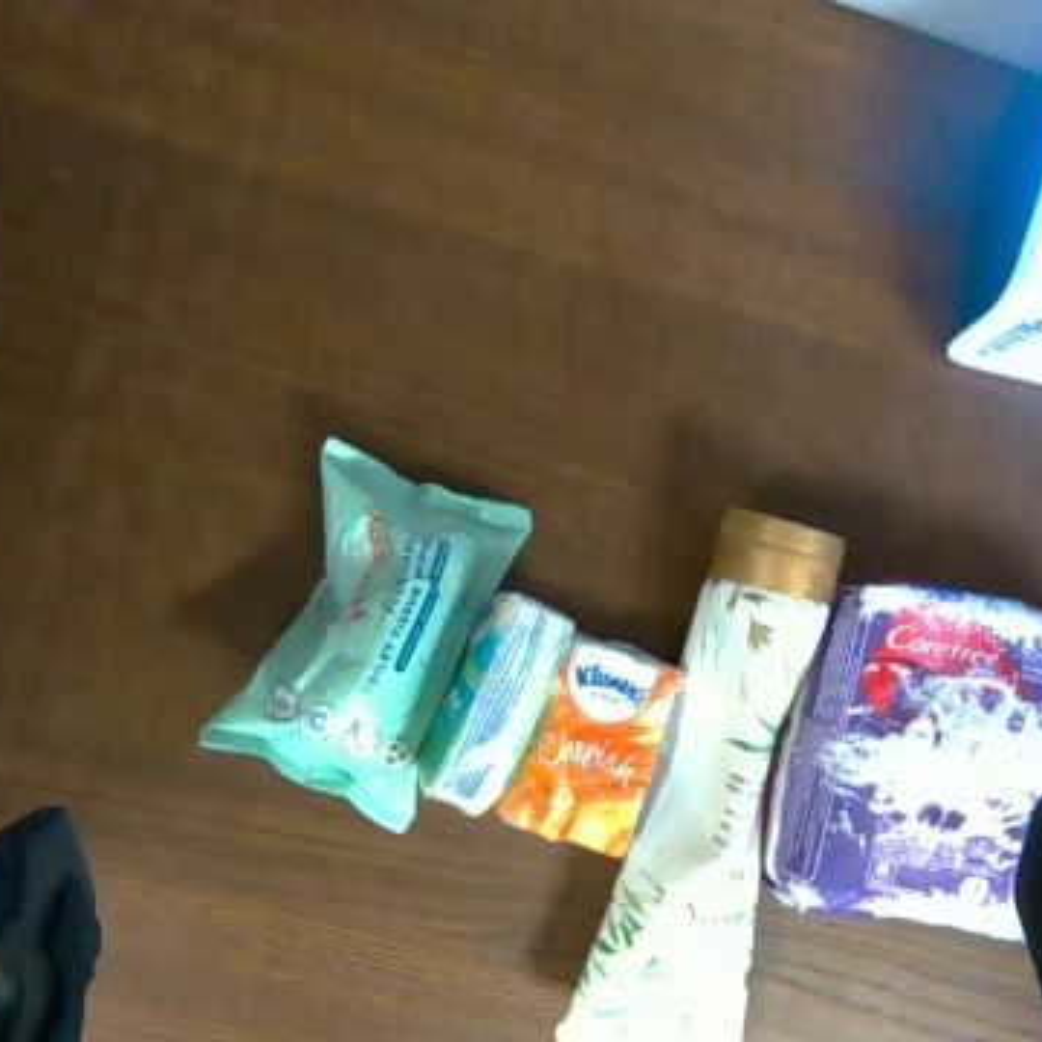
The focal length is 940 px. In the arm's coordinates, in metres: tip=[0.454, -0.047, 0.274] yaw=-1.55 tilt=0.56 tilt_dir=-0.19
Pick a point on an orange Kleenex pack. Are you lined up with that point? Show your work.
Orange Kleenex pack: pixel (589, 768)
Going straight down, the gripper lands at: (470, 681)
Error right in the image ~ 0.044 m
Error up in the image ~ -0.032 m
Image right, in the arm's axes = (cos(yaw), sin(yaw)) = (cos(-1.55), sin(-1.55)) = (0.021, -1.000)
Image up, in the arm's axes = (-sin(yaw), cos(yaw)) = (1.000, 0.021)
Move = error right * image right + error up * image up = 0.044 * (0.021, -1.000) + (-0.032) * (1.000, 0.021) = (-0.031, -0.045) m
Target = tip + move = (0.454, -0.047) + (-0.031, -0.045) = (0.423, -0.092) m
Length of the move = sqrt((-0.031)**2 + (-0.045)**2) = 0.055 m
Lined up (within 0.02 m)? 0.055 >= 0.02, so no
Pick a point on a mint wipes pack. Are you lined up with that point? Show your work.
Mint wipes pack: pixel (331, 713)
Going straight down, the gripper lands at: (470, 681)
Error right in the image ~ -0.047 m
Error up in the image ~ -0.010 m
Image right, in the arm's axes = (cos(yaw), sin(yaw)) = (cos(-1.55), sin(-1.55)) = (0.021, -1.000)
Image up, in the arm's axes = (-sin(yaw), cos(yaw)) = (1.000, 0.021)
Move = error right * image right + error up * image up = -0.047 * (0.021, -1.000) + (-0.010) * (1.000, 0.021) = (-0.011, 0.047) m
Target = tip + move = (0.454, -0.047) + (-0.011, 0.047) = (0.443, 0.000) m
Length of the move = sqrt((-0.011)**2 + 0.047**2) = 0.048 m
Lined up (within 0.02 m)? 0.048 >= 0.02, so no
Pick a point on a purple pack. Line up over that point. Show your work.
Purple pack: pixel (973, 710)
Going straight down, the gripper lands at: (470, 681)
Error right in the image ~ 0.179 m
Error up in the image ~ -0.009 m
Image right, in the arm's axes = (cos(yaw), sin(yaw)) = (cos(-1.55), sin(-1.55)) = (0.021, -1.000)
Image up, in the arm's axes = (-sin(yaw), cos(yaw)) = (1.000, 0.021)
Move = error right * image right + error up * image up = 0.179 * (0.021, -1.000) + (-0.009) * (1.000, 0.021) = (-0.005, -0.179) m
Target = tip + move = (0.454, -0.047) + (-0.005, -0.179) = (0.449, -0.226) m
Length of the move = sqrt((-0.005)**2 + (-0.179)**2) = 0.179 m
Lined up before moving (within 0.02 m)? 0.179 >= 0.02, so no
